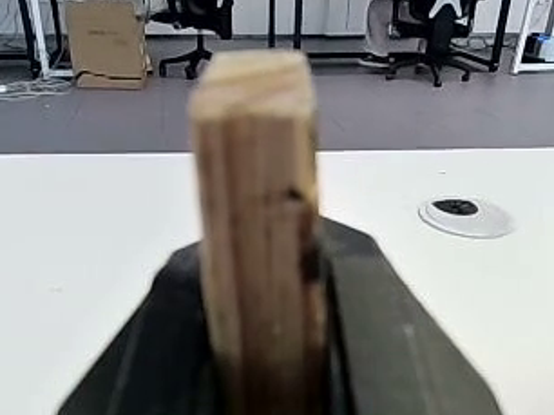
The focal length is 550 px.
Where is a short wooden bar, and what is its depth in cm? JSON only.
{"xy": [259, 301], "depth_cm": 6.2}
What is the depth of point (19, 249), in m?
0.295
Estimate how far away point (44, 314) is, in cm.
24.8
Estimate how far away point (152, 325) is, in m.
0.066
